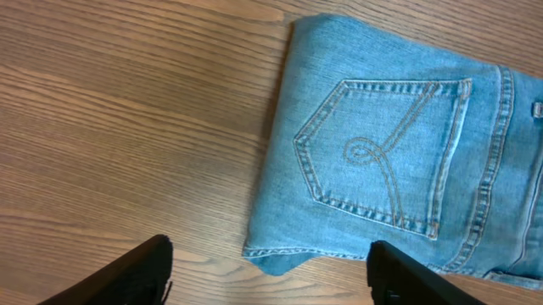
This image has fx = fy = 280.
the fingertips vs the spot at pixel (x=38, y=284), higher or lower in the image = higher
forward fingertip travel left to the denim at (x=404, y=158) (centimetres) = 14.7
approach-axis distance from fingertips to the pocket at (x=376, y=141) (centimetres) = 14.9
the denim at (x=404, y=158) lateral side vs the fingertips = right
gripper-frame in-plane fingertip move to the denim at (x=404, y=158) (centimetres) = 11.8 to the right, then 3.9 down
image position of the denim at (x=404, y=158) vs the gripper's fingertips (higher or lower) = higher
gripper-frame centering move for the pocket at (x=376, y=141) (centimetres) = 9.1 to the right, then 2.4 down
